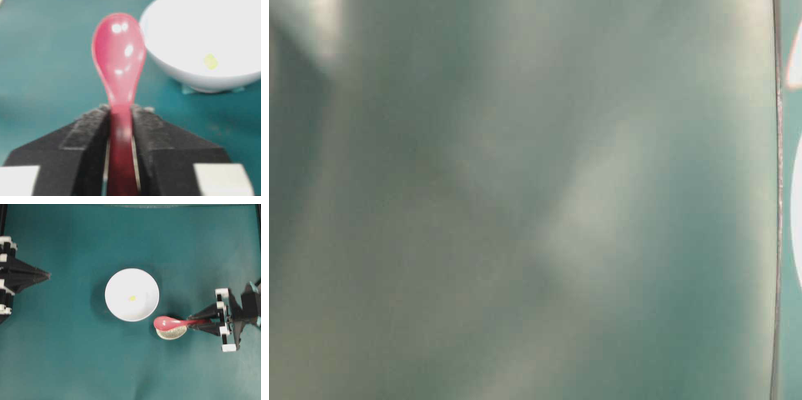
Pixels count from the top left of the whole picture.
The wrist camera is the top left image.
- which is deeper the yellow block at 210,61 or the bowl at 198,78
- The yellow block
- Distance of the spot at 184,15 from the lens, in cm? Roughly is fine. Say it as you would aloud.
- Thirty-six centimetres
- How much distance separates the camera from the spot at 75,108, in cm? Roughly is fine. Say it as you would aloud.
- Thirty-three centimetres
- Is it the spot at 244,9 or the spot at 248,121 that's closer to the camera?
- The spot at 248,121
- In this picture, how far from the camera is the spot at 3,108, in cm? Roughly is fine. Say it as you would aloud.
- Thirty-four centimetres
